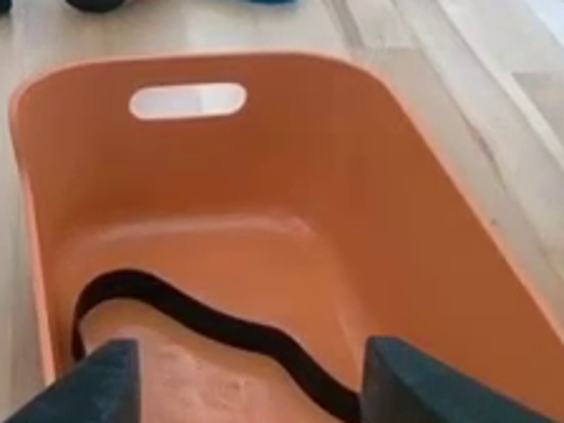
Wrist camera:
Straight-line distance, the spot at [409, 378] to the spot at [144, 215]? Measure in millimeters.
266 mm
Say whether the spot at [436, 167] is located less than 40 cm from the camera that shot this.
yes
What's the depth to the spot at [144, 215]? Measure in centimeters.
34.6 cm
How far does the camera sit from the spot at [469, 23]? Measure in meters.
0.544 m
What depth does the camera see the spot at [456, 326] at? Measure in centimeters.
27.9 cm
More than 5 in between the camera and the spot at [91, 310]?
yes
